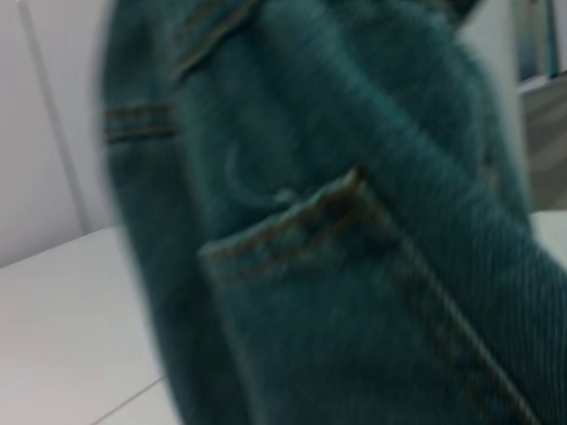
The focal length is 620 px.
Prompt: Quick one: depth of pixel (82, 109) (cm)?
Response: approx. 102.7 cm

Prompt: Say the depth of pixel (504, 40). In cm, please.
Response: approx. 64.6 cm

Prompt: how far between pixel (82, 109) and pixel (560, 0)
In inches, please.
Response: approx. 163.7 in

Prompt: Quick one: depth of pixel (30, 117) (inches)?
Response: approx. 39.7 in

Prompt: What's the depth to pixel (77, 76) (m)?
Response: approx. 1.009 m

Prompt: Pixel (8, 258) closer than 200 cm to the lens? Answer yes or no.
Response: yes

